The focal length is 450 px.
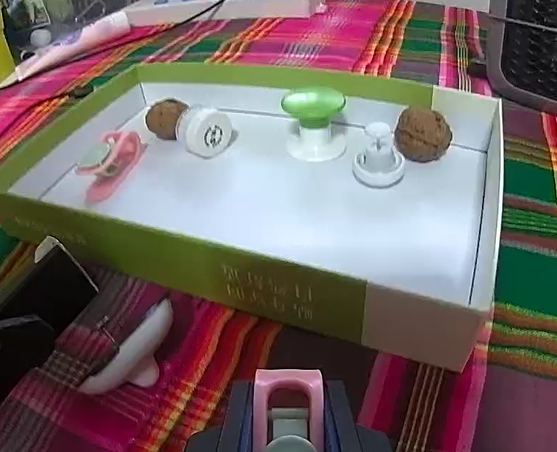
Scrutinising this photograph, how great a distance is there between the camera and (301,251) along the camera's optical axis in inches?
7.44

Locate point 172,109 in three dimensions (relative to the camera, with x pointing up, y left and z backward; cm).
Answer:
(7.0, 6.2, -25.3)

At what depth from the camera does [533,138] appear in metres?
0.245

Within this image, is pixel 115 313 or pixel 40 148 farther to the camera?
pixel 40 148

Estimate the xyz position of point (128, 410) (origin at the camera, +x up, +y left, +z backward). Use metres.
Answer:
(-0.064, 0.054, -0.141)

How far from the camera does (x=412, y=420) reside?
130 millimetres

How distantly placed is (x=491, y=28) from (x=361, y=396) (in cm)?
25.4

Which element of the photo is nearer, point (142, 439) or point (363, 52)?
point (142, 439)

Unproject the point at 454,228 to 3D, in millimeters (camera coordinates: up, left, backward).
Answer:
(0, -79, -189)

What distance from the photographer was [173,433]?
134mm

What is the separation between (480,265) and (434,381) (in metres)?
0.050

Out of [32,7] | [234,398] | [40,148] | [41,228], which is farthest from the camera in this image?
[32,7]

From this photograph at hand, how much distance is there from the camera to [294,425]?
103 mm

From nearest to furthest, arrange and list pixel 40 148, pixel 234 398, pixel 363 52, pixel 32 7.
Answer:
pixel 234 398, pixel 40 148, pixel 363 52, pixel 32 7

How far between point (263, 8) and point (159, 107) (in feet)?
0.879

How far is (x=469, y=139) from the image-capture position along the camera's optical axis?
22.9 centimetres

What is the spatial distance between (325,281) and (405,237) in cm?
7.0

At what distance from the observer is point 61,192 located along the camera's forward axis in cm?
24.2

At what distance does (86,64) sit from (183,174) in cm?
28.2

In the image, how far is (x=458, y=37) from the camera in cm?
39.1

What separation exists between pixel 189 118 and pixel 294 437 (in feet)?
0.601

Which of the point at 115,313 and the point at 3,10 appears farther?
the point at 3,10

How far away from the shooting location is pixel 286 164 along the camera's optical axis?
9.27 inches
